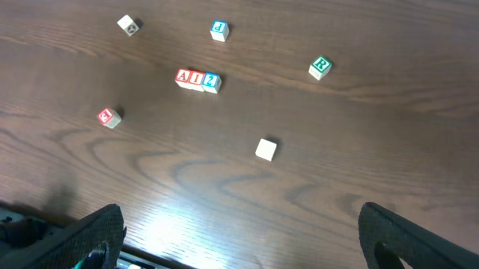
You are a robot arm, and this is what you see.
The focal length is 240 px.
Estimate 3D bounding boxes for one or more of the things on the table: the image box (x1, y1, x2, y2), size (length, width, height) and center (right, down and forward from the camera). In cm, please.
1. white cube: [309, 56, 332, 81]; [3.5, 3.4, 3.0]; [16.1, -13.0, 48.6] cm
2. white cube: [202, 72, 222, 93]; [3.5, 3.3, 3.2]; [-5.6, -10.5, 51.0] cm
3. white cube: [187, 71, 205, 92]; [3.4, 3.1, 3.1]; [-8.9, -11.1, 51.7] cm
4. white cube: [175, 69, 192, 89]; [3.2, 2.8, 3.0]; [-11.6, -11.8, 52.3] cm
5. white cube: [97, 108, 122, 129]; [3.8, 3.3, 3.2]; [-27.9, -3.5, 52.5] cm
6. white cube: [210, 20, 229, 42]; [3.5, 3.2, 3.1]; [-4.3, -22.9, 54.0] cm
7. white cube: [118, 15, 138, 37]; [3.2, 2.9, 3.1]; [-26.6, -26.2, 58.1] cm

